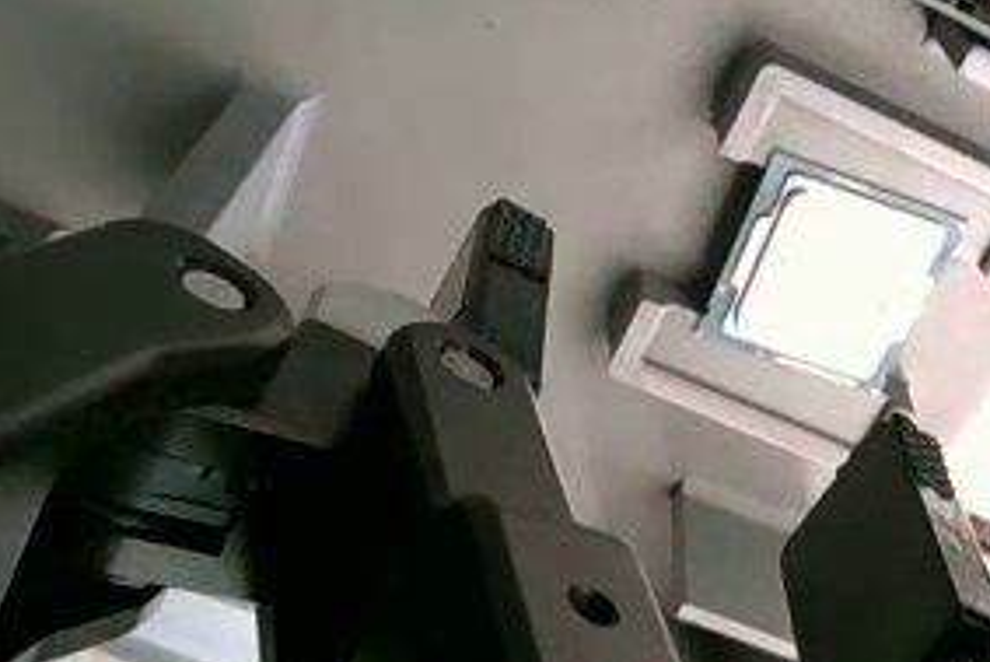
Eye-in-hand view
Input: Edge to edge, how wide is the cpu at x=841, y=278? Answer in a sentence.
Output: Edge to edge, the cpu at x=841, y=278 spans 1.4 inches.
